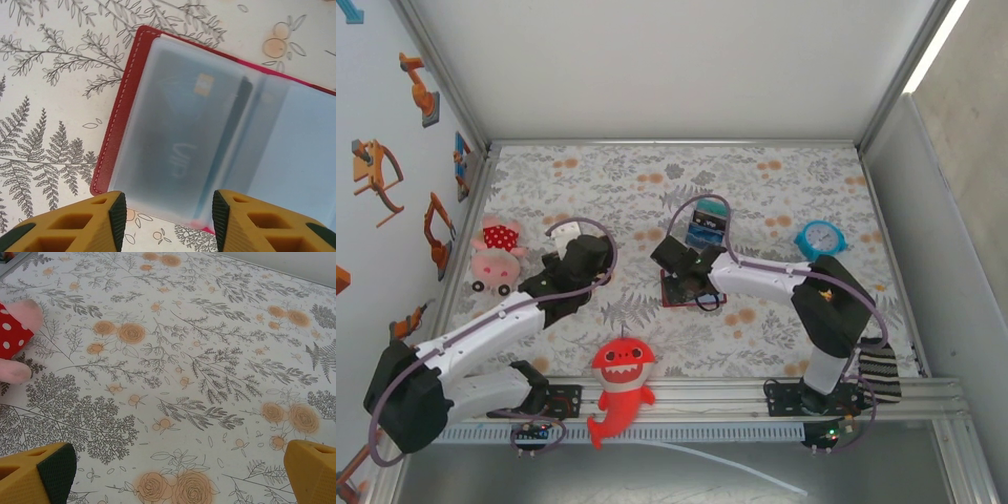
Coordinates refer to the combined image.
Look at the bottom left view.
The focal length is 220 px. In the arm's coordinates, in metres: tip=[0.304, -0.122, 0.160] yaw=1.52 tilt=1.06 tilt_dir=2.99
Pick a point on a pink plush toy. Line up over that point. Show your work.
Pink plush toy: at (16, 343)
Spot straight below the gripper: (156, 491)
Offset right in the picture ≈ -0.171 m
Offset up in the picture ≈ 0.145 m
Picture right, in the arm's axes = (cos(yaw), sin(yaw)) = (cos(1.52), sin(1.52)) = (0.051, 0.999)
Picture up, in the arm's axes = (-sin(yaw), cos(yaw)) = (-0.999, 0.051)
Move = offset right × picture right + offset up × picture up = -0.171 × (0.051, 0.999) + 0.145 × (-0.999, 0.051) = (-0.154, -0.163) m
Target = tip + move = (0.304, -0.122) + (-0.154, -0.163) = (0.150, -0.285) m
Distance to move = √((-0.154)² + (-0.163)²) = 0.224 m
Lined up already (within 0.02 m)? 0.224 ≥ 0.02, so no
